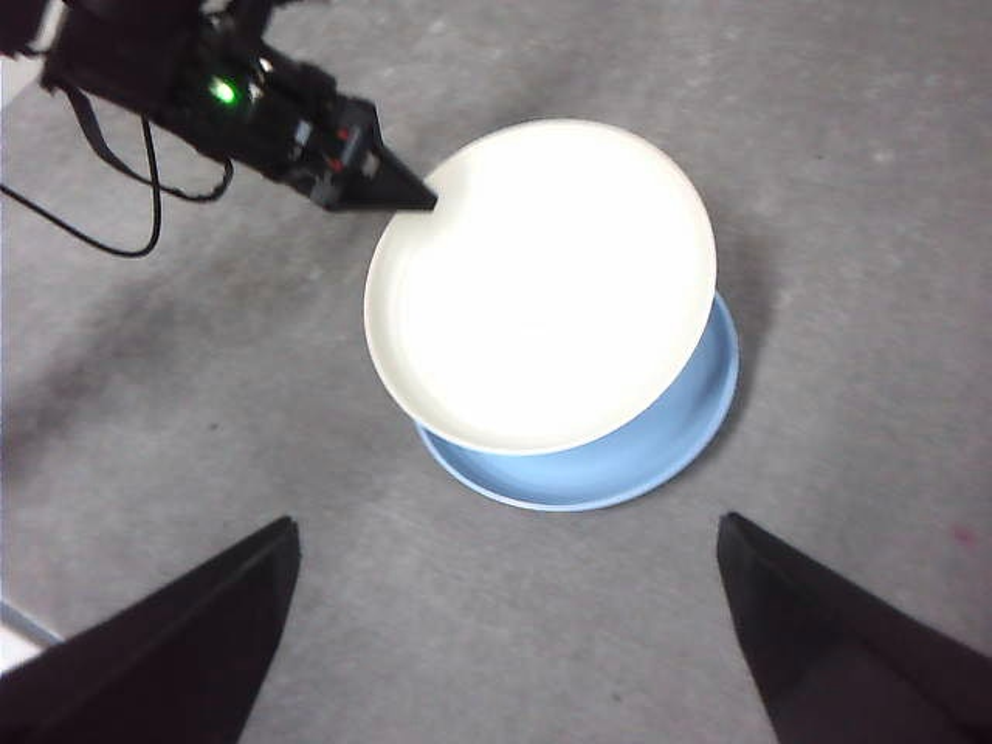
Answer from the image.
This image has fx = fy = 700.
the white plate seen at (541, 285) how wide
Answer:
7.6 inches.
what depth is the blue plate seen at (682, 427) at
Answer:
15.9 inches.
